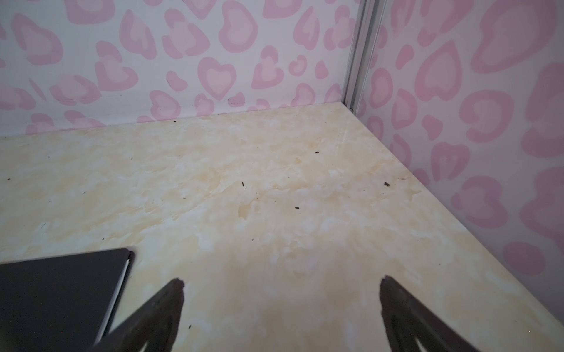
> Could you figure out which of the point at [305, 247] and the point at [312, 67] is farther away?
point at [312, 67]
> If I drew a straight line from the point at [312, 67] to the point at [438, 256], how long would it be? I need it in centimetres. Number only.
38.1
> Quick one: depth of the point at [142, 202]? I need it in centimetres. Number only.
24.2
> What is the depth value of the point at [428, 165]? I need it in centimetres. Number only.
31.6
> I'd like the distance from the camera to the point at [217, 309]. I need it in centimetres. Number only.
16.3
